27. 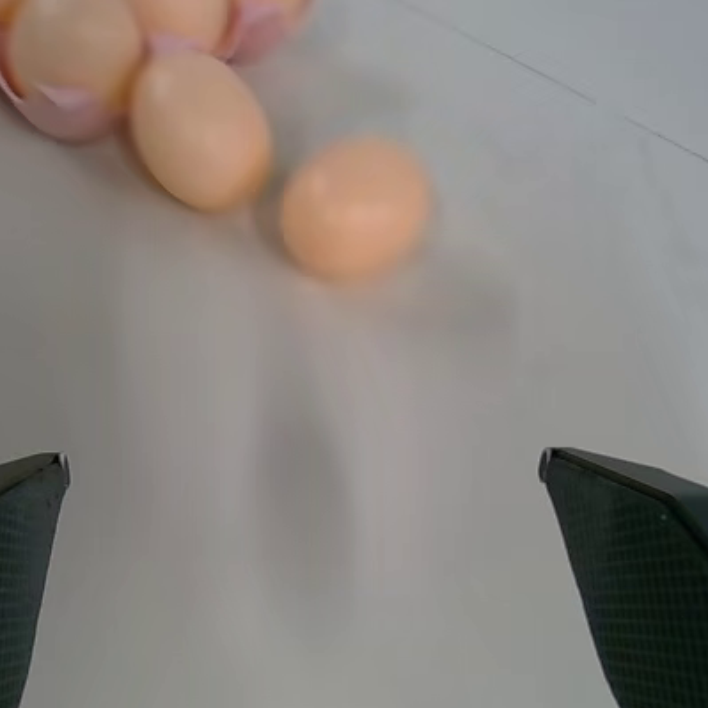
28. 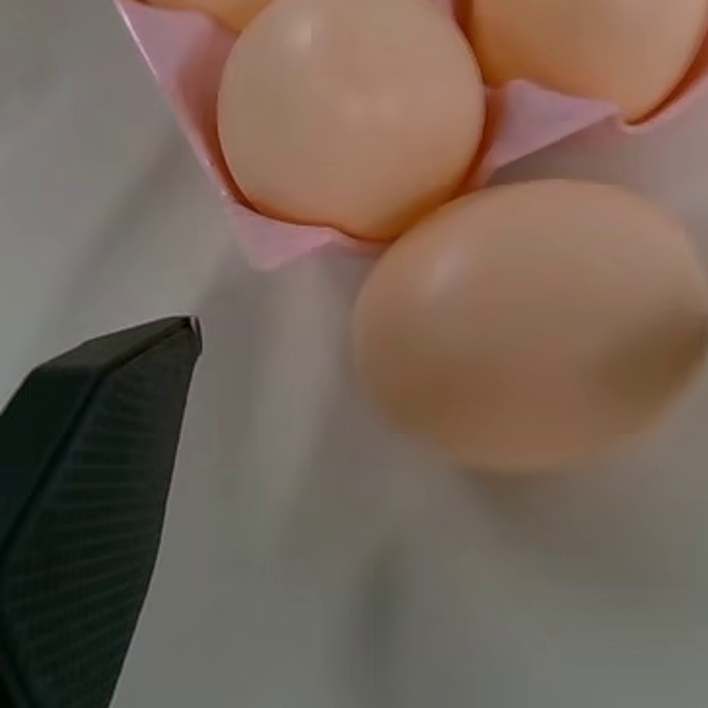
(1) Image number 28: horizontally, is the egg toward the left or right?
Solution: right
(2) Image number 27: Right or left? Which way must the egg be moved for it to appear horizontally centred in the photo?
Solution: right
